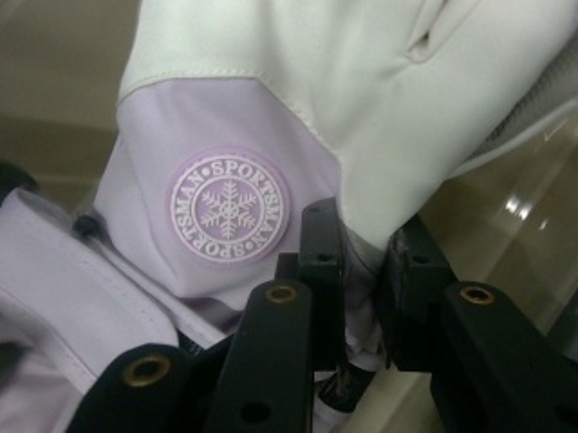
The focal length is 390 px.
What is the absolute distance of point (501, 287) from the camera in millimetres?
140

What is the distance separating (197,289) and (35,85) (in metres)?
0.126

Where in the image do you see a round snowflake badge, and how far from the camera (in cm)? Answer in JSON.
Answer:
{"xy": [228, 208], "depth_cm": 8.2}

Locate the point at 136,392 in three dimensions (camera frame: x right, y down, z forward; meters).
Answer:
(-0.020, 0.023, 0.052)

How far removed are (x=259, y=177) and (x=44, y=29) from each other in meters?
0.124

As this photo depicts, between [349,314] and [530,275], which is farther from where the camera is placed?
[530,275]

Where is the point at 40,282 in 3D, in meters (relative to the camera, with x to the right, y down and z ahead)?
(-0.054, 0.014, 0.089)

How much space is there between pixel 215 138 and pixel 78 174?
141mm

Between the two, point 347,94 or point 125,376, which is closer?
point 125,376

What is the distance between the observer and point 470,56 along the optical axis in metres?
0.069

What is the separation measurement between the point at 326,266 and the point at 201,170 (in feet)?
0.105

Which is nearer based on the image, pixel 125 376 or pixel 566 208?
pixel 125 376

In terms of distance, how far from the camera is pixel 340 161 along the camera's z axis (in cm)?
8.8

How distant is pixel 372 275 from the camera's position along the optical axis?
0.092 metres

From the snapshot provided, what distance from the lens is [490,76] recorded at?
6.9 centimetres

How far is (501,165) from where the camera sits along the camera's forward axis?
0.149 metres

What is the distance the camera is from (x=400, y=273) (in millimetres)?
77

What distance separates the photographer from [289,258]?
0.082 meters
